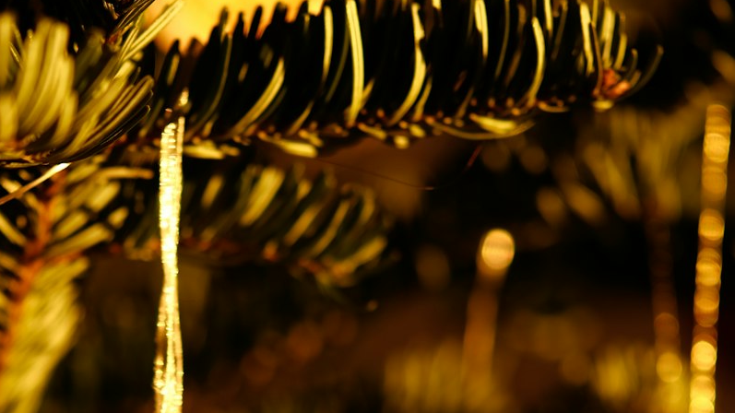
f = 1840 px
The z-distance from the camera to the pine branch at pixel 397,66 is 34.7 cm.
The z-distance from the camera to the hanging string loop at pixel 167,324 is 36.9 cm.
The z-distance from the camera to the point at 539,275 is 53.9 cm.
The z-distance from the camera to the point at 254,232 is 38.9 cm.
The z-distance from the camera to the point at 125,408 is 49.6 cm.
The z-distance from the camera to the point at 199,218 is 38.5 cm.
